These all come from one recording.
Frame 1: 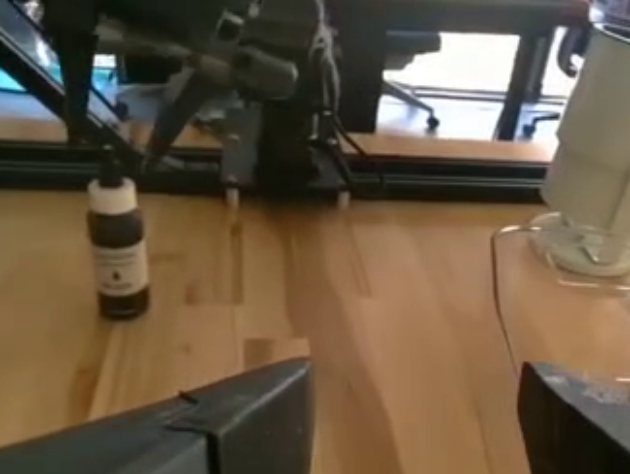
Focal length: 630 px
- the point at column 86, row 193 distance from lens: 608mm
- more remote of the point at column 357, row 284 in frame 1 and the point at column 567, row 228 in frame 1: the point at column 567, row 228 in frame 1
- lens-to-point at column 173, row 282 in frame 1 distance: 490mm
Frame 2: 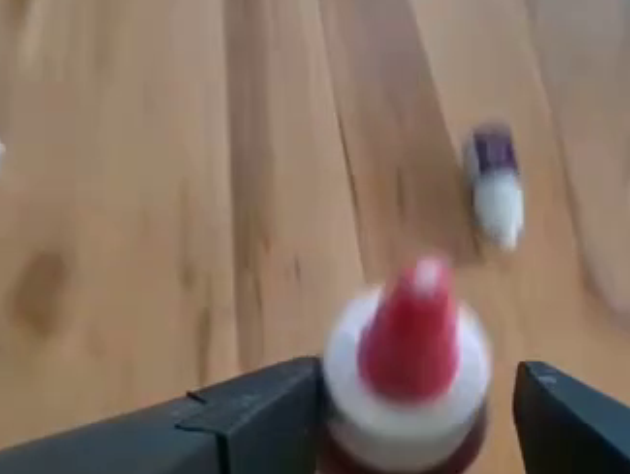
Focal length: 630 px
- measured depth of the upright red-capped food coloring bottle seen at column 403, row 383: 90mm
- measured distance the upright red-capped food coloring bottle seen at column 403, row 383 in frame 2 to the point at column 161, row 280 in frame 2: 144mm
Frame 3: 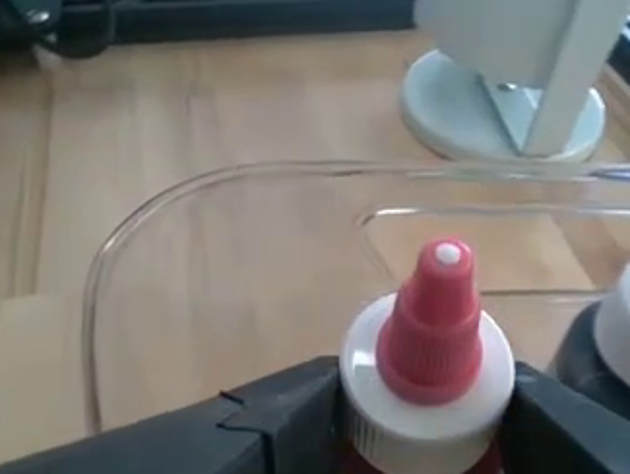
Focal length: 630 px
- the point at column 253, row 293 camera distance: 237mm
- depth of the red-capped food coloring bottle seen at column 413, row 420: 89mm
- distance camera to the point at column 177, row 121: 312mm
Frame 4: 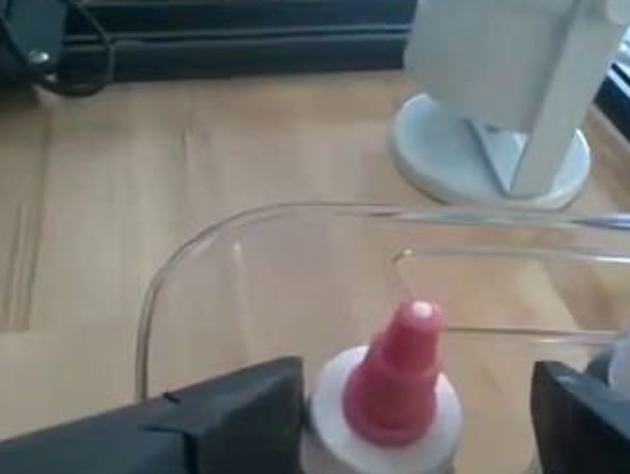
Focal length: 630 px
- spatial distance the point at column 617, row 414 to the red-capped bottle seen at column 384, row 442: 34mm
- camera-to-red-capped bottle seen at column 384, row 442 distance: 94mm
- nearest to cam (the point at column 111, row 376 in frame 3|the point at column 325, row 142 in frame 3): the point at column 111, row 376 in frame 3
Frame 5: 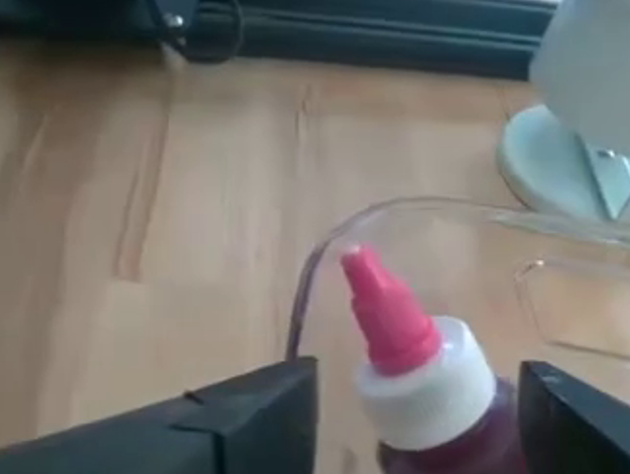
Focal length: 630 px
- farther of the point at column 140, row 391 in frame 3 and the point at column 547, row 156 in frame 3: the point at column 547, row 156 in frame 3
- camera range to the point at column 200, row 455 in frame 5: 61mm
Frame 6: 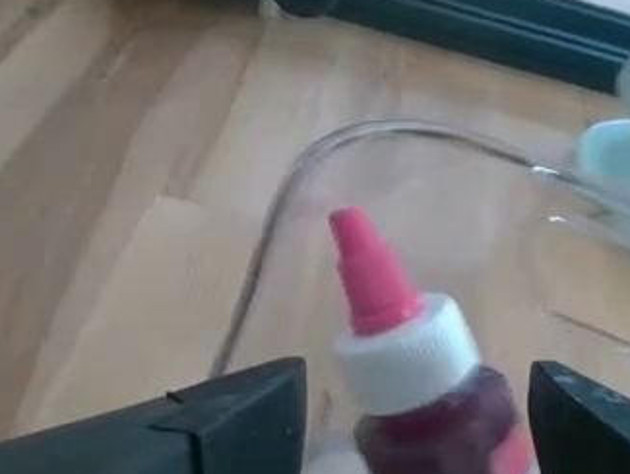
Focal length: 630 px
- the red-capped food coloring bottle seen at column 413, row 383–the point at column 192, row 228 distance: 146mm
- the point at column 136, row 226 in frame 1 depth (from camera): 419mm
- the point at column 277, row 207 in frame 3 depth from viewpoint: 271mm
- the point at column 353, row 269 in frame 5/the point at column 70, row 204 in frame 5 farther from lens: the point at column 70, row 204 in frame 5
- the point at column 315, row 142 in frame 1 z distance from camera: 639mm
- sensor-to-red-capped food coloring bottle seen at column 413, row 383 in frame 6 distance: 114mm
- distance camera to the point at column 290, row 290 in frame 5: 250mm
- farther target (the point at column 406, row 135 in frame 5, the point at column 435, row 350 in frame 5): the point at column 406, row 135 in frame 5
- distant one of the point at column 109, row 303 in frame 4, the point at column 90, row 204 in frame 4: the point at column 90, row 204 in frame 4
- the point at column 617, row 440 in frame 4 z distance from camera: 72mm
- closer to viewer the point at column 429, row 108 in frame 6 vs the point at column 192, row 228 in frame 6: the point at column 192, row 228 in frame 6
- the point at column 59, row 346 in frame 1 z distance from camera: 417mm
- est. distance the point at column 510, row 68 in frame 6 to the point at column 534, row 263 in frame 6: 155mm
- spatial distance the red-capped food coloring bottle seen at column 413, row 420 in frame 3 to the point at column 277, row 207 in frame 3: 189mm
